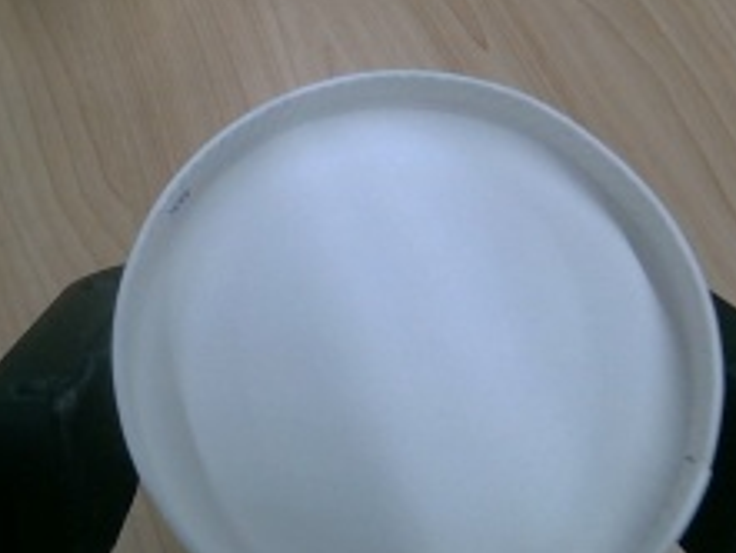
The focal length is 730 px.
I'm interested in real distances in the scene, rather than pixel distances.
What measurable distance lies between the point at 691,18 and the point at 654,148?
6.4cm

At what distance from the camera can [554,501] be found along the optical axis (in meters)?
0.073

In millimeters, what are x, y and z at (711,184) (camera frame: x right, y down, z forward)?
(127, -34, 278)

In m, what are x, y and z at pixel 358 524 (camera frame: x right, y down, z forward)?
(-0.001, 0.024, 0.071)

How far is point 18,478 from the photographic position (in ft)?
0.218

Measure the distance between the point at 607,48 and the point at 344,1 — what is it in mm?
107

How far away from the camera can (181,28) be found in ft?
0.932

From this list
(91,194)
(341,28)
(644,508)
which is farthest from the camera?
(341,28)

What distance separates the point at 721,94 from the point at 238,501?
282 mm

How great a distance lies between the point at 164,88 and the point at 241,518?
236 millimetres

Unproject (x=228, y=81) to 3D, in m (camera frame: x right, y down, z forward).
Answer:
(-0.055, -0.076, 0.278)

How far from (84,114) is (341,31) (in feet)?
0.346

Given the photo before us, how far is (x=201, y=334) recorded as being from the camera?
0.247 ft

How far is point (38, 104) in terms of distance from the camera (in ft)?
0.883

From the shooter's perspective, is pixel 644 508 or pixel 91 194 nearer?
pixel 644 508

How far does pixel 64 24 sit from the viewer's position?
0.921 feet

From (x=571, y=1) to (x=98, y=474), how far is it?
286 millimetres

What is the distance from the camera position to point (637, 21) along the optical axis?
0.300 metres

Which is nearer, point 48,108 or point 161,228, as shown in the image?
point 161,228

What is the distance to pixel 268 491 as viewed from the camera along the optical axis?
0.235 feet

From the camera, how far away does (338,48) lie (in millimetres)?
286

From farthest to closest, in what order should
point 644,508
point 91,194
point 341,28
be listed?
point 341,28 > point 91,194 > point 644,508

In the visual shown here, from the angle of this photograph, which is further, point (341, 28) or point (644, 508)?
point (341, 28)
